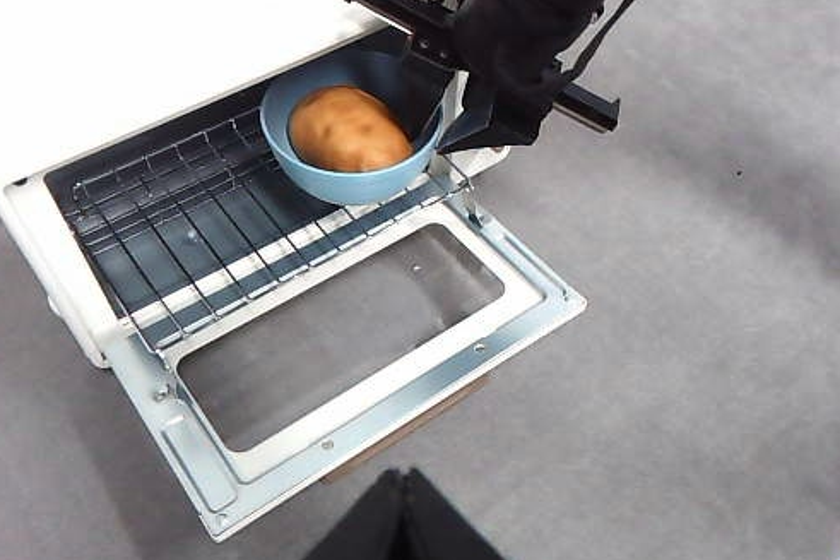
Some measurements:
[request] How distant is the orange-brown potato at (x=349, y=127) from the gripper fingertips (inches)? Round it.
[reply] roughly 17 inches
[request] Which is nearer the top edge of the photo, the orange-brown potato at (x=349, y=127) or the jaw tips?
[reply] the orange-brown potato at (x=349, y=127)
